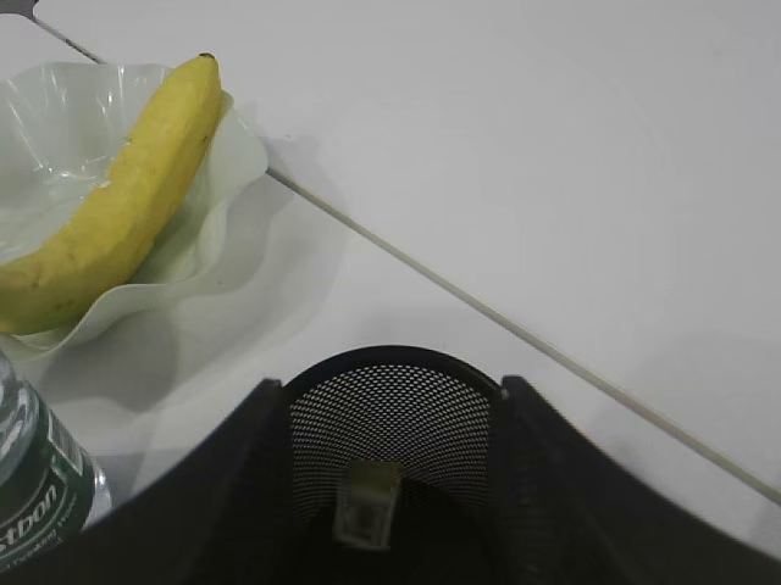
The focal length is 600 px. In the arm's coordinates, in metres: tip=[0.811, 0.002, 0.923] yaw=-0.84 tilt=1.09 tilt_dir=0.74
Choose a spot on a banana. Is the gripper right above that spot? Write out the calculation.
Banana: at (50, 287)
Where the gripper would land: (388, 559)
Error right in the image: about -0.153 m
Error up in the image: about 0.113 m
Image right, in the arm's axes = (cos(yaw), sin(yaw)) = (cos(-0.84), sin(-0.84)) = (0.667, -0.745)
Image up, in the arm's axes = (-sin(yaw), cos(yaw)) = (0.745, 0.667)
Move = error right * image right + error up * image up = -0.153 * (0.667, -0.745) + 0.113 * (0.745, 0.667) = (-0.018, 0.189) m
Goal = tip + move = (0.811, 0.002) + (-0.018, 0.189) = (0.793, 0.191) m
Distance to move = sqrt((-0.018)^2 + 0.189^2) = 0.190 m
Lined up (within 0.02 m)? 0.190 >= 0.02, so no
